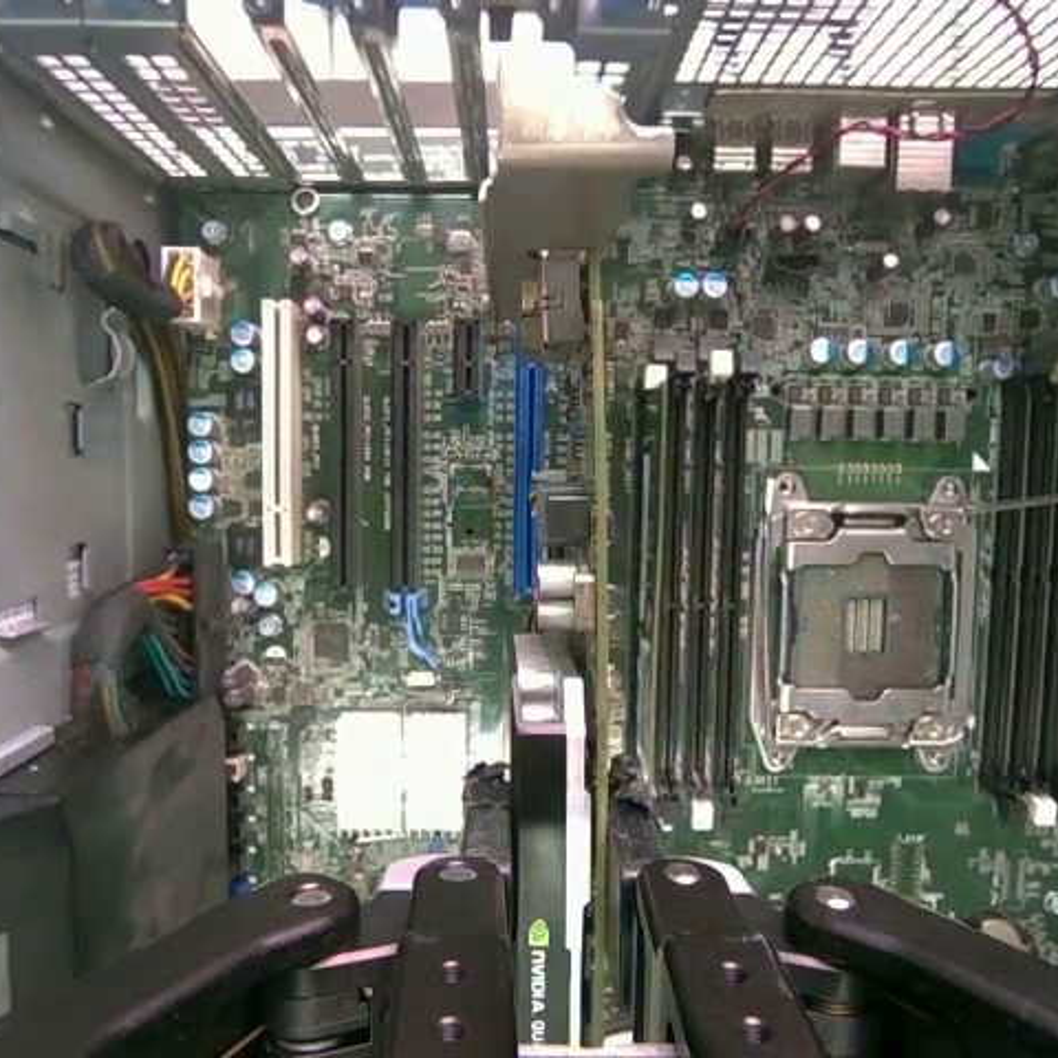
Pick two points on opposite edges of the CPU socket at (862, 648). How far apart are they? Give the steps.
Actual size ≈ 8.4 cm
Edges: (860, 748), (867, 503)
Size in the image = √((867 - 860)² + (748 - 503)²) = 245 px
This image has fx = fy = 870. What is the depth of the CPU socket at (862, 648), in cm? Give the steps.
Distance = focal length × actual size / size in the image = 870 × 8.4 / 245 = 29.8 cm
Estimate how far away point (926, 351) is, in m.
0.290
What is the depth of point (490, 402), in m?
0.292
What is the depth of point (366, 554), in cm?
29.5
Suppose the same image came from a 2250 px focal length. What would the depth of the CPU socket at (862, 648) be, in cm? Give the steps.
Distance = focal length × actual size / size in the image = 2250 × 8.4 / 245 = 77.1 cm
